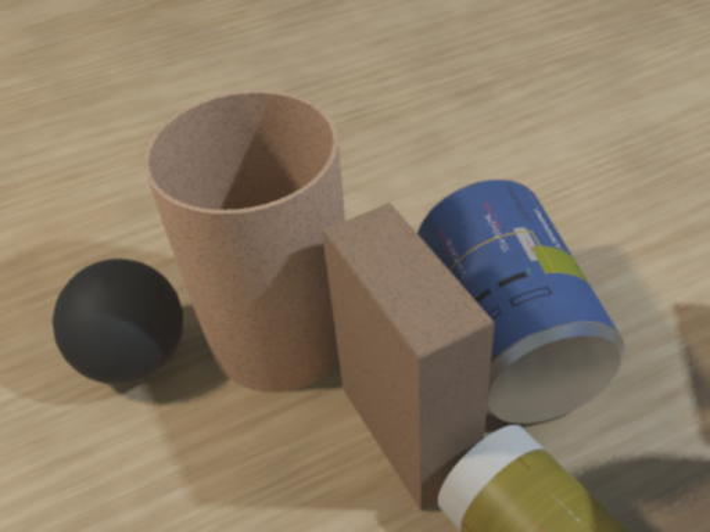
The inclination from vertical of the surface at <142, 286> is 54 degrees.
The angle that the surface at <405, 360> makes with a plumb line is 0 degrees.
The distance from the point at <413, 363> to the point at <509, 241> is 4.6 inches.
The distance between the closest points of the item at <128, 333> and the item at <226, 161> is 0.3 inches.
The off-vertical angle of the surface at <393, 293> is 90 degrees.
